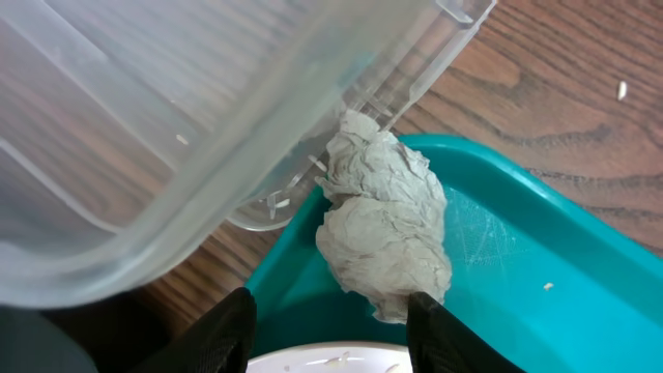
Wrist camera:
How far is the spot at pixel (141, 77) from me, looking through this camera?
Roughly 0.146 m from the viewpoint.
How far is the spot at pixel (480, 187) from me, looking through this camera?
Roughly 0.123 m from the viewpoint.
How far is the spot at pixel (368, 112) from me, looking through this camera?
Roughly 0.135 m from the viewpoint.
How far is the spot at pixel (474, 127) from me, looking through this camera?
Roughly 0.132 m from the viewpoint.
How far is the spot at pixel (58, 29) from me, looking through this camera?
Roughly 0.150 m from the viewpoint.
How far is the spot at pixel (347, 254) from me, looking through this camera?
Roughly 0.104 m from the viewpoint.
